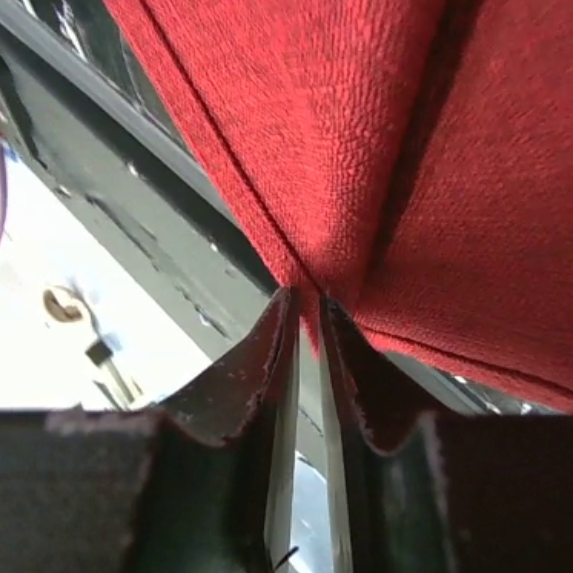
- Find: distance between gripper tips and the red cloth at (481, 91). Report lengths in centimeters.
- 8cm
